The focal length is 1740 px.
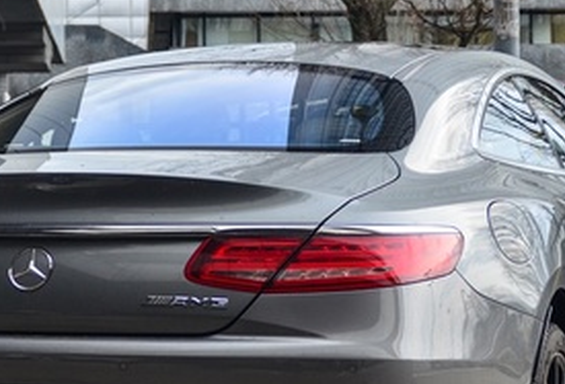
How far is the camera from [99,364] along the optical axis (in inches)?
149

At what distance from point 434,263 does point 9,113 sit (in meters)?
1.63

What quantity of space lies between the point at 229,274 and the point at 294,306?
16 centimetres

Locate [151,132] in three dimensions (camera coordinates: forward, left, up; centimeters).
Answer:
(452, 34, 15)

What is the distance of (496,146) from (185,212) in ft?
4.02

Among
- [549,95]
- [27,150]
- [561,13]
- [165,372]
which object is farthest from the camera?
[561,13]

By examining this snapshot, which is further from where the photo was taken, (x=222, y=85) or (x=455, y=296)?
(x=222, y=85)

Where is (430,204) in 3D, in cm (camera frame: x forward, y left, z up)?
(406, -34, -3)

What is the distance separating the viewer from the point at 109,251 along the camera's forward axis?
12.7ft

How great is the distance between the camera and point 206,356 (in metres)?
3.73

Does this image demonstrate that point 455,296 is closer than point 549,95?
Yes

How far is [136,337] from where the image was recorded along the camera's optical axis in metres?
3.81

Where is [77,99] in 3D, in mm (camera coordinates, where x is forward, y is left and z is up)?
(4954, 586, 264)

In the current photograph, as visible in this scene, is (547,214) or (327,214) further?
(547,214)

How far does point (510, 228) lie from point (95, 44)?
181ft

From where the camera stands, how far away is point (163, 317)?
3.79 metres

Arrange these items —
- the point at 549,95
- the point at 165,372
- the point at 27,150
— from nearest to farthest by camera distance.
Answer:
1. the point at 165,372
2. the point at 27,150
3. the point at 549,95

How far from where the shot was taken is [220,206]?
3888 mm

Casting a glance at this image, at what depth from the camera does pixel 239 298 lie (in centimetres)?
377

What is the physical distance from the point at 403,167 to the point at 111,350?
0.88 metres

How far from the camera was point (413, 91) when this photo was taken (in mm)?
4594

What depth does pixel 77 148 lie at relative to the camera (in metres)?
4.49

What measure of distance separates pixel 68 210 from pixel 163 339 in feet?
1.30
